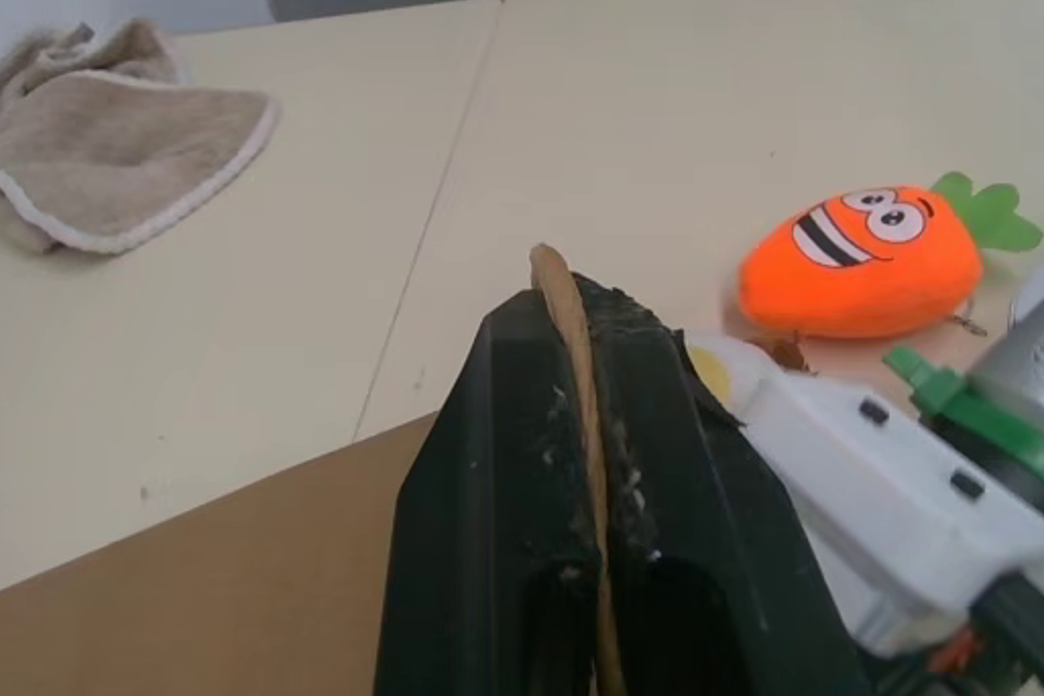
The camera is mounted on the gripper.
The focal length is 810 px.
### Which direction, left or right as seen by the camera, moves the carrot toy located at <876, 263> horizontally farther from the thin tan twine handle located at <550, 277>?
right

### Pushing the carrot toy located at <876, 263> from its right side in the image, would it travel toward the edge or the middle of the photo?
the middle

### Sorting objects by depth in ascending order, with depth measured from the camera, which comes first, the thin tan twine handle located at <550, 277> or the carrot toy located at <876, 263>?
the thin tan twine handle

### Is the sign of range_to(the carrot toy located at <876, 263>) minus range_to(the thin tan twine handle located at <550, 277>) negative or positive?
positive

